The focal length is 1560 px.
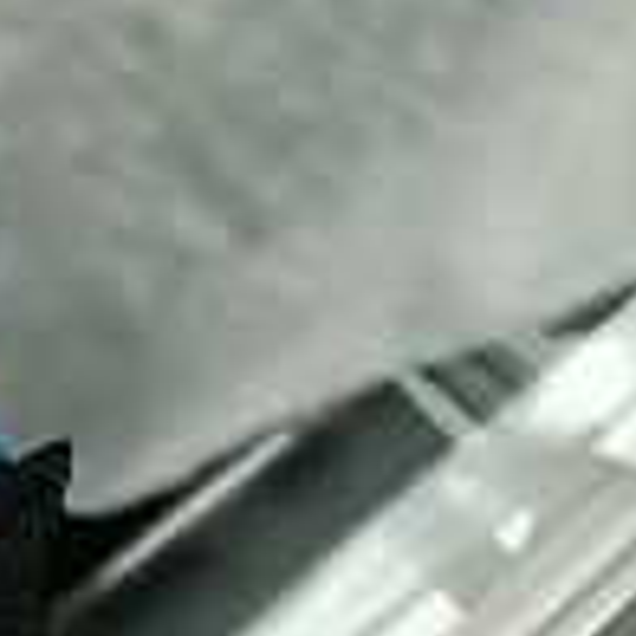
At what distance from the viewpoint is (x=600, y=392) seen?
0.413m

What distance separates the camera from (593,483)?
1.436 ft

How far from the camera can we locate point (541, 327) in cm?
38.0

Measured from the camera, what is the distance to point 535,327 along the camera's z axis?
1.246 ft

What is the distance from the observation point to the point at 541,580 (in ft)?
1.446
